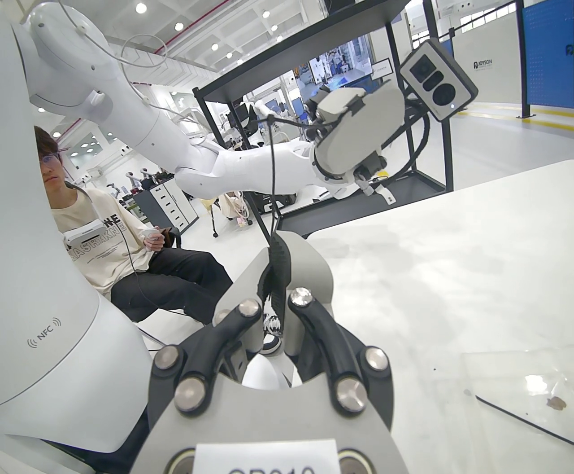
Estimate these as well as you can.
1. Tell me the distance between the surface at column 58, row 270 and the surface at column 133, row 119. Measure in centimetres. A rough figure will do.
25 cm
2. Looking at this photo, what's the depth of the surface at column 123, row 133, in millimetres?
359 mm
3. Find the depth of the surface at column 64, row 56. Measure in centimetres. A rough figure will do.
25 cm
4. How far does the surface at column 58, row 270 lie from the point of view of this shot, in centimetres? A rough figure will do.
27 cm
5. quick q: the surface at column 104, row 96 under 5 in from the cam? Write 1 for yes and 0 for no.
0
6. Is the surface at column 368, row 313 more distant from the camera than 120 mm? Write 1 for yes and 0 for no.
1
